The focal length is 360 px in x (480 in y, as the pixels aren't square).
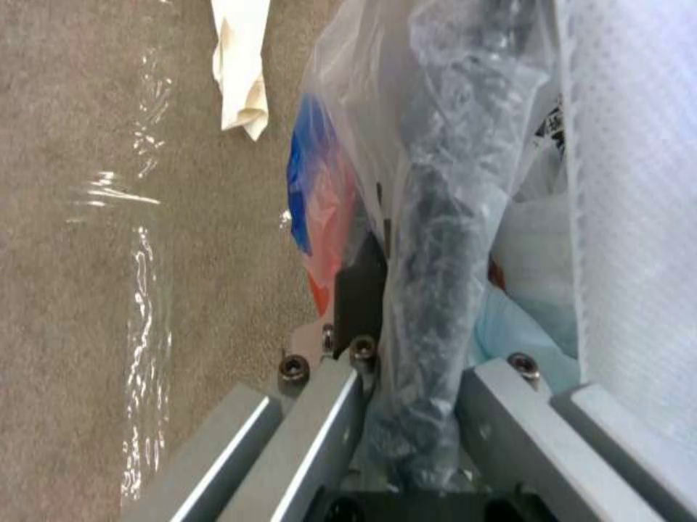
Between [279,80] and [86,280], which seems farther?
[279,80]

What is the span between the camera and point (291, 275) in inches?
16.93

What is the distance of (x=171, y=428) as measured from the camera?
0.376m

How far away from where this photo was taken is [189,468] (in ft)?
0.228

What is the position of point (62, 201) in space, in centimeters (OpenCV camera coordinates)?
(-30.5, -4.9, 37.5)

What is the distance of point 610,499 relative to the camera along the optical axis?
0.061 m

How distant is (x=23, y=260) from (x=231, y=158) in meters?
0.223

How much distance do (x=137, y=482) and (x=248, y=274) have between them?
19.6 cm

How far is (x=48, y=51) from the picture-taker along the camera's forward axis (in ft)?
1.280

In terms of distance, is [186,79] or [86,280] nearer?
[86,280]

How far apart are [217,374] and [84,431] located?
0.431 feet

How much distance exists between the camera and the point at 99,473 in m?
0.353

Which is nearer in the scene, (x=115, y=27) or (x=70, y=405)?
(x=70, y=405)

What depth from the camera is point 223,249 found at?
413 mm

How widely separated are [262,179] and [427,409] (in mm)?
385

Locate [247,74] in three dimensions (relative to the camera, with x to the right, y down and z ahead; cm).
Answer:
(-11.7, -16.7, 41.7)

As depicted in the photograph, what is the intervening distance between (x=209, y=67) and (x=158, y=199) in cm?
13.9

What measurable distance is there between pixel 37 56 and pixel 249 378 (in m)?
0.355

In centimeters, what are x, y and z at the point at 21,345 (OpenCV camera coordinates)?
(-32.5, 6.2, 35.0)

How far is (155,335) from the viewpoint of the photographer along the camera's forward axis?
38.3cm

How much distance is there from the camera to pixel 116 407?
36.4cm
